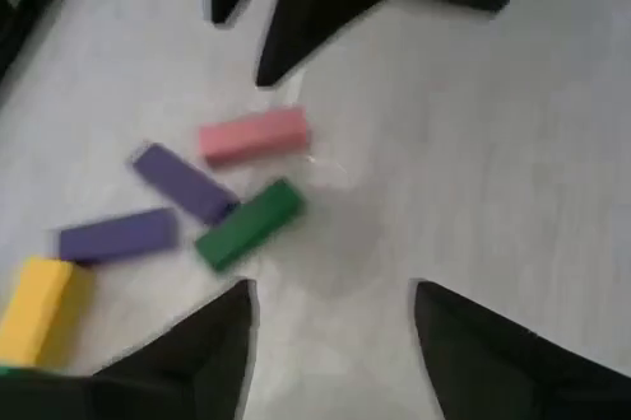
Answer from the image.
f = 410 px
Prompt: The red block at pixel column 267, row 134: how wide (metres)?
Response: 0.029 m.

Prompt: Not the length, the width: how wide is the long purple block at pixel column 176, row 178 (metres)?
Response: 0.027 m.

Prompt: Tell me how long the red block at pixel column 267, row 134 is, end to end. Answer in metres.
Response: 0.075 m.

